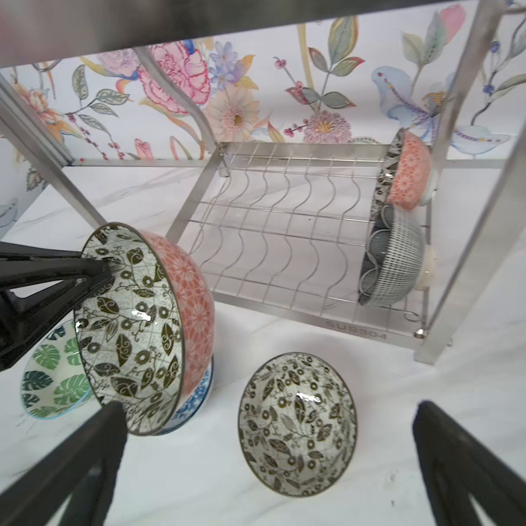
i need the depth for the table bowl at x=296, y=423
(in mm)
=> I'd estimate 316 millimeters.
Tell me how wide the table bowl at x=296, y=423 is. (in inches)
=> I'd say 4.5 inches.
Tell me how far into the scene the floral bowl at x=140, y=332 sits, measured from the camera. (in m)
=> I'd estimate 0.221 meters.
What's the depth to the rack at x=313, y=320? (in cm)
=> Roughly 34.0 centimeters from the viewpoint.
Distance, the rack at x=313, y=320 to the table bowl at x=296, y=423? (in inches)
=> 4.1 inches
